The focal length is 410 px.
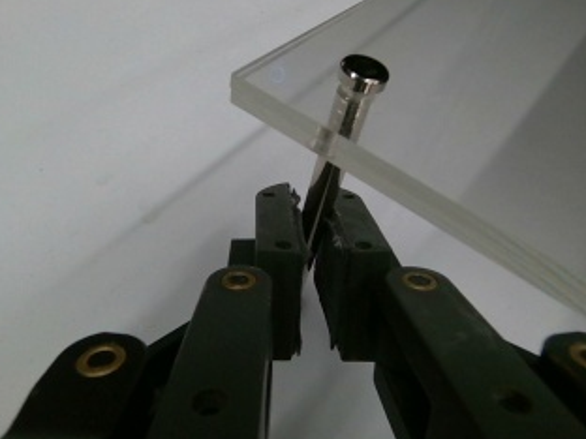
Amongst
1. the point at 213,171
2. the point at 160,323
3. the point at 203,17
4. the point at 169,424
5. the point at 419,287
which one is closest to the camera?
the point at 169,424

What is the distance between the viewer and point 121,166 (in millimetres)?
135

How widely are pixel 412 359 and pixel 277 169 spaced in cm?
9.1

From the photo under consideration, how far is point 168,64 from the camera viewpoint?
0.534 feet

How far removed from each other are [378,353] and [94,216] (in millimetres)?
94

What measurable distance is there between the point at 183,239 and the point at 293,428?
0.202 ft

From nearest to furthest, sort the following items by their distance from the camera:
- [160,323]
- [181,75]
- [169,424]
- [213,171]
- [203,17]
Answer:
[169,424]
[160,323]
[213,171]
[181,75]
[203,17]

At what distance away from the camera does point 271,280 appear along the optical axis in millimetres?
81

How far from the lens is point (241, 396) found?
5.0 centimetres

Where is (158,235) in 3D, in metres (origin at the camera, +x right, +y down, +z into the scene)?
(-0.041, 0.005, 0.124)

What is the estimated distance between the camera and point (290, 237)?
3.37 inches

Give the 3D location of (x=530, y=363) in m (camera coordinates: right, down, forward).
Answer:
(0.037, 0.022, 0.064)

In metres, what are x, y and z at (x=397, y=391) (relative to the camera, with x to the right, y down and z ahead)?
(0.018, 0.030, 0.072)

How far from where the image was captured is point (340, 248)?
0.277 feet

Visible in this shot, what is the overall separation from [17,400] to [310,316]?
0.075 meters

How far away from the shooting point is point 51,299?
11.0 cm

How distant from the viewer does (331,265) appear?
90 mm

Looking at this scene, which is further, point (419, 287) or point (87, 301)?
point (87, 301)

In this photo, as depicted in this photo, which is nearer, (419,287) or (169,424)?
(169,424)

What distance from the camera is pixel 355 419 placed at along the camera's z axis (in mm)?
104

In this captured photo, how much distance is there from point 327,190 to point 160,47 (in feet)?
0.381

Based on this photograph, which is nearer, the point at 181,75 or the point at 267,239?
the point at 267,239

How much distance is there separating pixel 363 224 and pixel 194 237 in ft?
0.187
